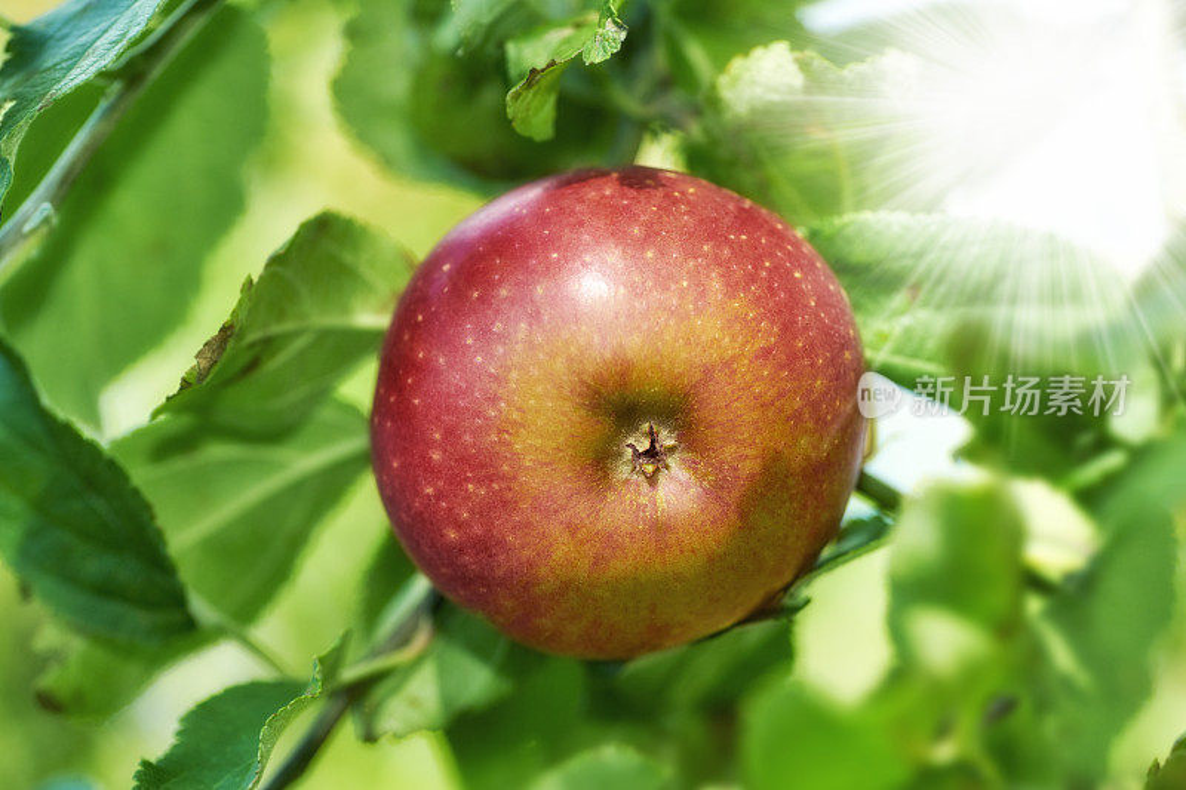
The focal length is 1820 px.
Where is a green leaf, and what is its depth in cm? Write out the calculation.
Pixel: (970, 295)
Endpoints: (807, 236), (1130, 349)
Size in pixels = sqrt((1130 - 807)^2 + (349 - 236)^2) = 342 px
Real size: about 5.7 cm
Distance from the camera = focal length * real size / size in pixels = 1820 * 5.7 / 342 = 30.3 cm
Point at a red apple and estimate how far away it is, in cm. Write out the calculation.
Pixel: (620, 412)
Endpoints: (415, 559), (825, 266)
Size in pixels = sqrt((825 - 415)^2 + (559 - 266)^2) = 504 px
Real size: about 7.7 cm
Distance from the camera = focal length * real size / size in pixels = 1820 * 7.7 / 504 = 27.8 cm
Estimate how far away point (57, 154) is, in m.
0.316
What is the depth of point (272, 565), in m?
0.364
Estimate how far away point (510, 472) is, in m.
0.275
